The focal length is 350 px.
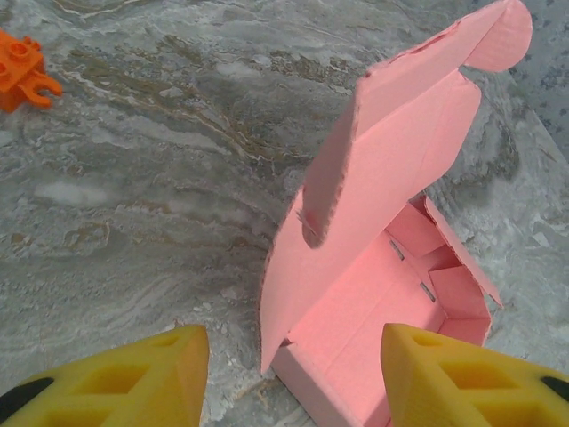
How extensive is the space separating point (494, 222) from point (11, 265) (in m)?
0.43

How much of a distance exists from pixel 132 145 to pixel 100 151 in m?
0.02

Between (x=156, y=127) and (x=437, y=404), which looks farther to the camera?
(x=156, y=127)

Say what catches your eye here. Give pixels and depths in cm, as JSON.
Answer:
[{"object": "orange brick", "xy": [20, 71], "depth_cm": 17.9}, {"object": "box", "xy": [373, 302], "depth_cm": 26.5}]

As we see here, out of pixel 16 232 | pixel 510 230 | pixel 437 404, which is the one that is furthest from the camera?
pixel 510 230

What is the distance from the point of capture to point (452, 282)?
0.28 meters

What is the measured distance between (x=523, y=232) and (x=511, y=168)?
95mm

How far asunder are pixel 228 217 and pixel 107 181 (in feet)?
0.24

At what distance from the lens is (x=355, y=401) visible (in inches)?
9.01

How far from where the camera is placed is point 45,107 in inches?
7.42

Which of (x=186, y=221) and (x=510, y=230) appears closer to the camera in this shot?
(x=186, y=221)

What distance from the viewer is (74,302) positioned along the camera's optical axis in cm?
17.2

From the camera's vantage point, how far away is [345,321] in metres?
0.25

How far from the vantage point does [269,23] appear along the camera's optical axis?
31.9 centimetres

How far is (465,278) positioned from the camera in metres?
0.27

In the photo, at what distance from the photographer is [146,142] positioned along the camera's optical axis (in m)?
0.22

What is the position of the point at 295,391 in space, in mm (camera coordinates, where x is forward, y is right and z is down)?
(204, 4, 105)

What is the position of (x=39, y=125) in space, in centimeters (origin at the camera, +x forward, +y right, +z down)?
(19.2, -13.9, -4.9)
